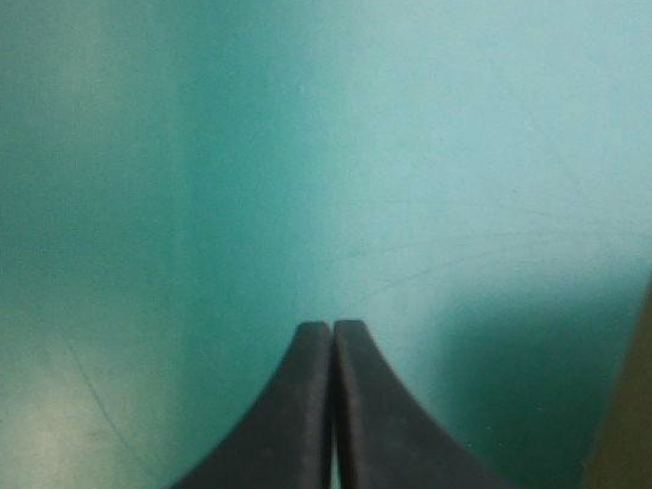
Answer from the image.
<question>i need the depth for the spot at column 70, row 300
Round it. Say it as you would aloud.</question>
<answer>thirty-three centimetres</answer>
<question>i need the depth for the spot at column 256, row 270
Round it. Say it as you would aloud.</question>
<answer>thirty-four centimetres</answer>
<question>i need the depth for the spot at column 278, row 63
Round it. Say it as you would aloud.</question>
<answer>thirty-six centimetres</answer>
